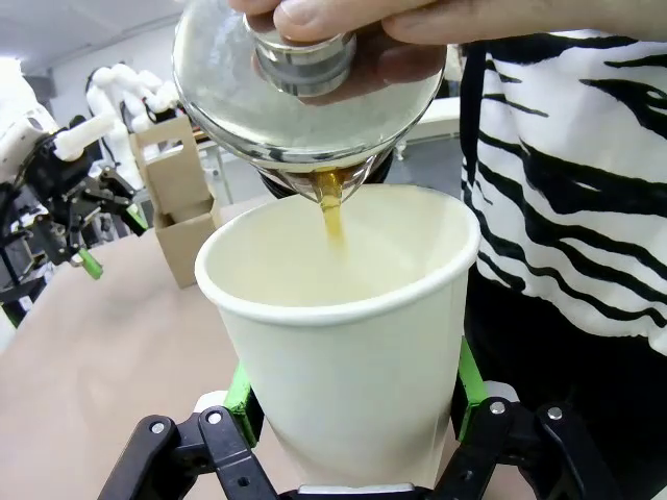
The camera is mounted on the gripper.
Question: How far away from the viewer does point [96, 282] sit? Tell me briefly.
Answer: The estimated depth of point [96, 282] from the camera is 59.3cm.

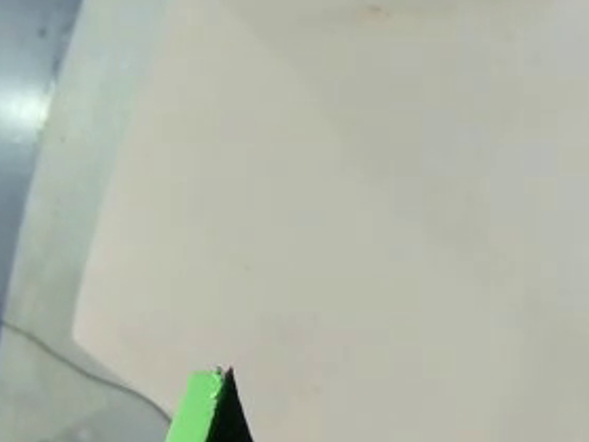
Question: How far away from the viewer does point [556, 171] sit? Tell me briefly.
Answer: The estimated depth of point [556, 171] from the camera is 41.6cm.

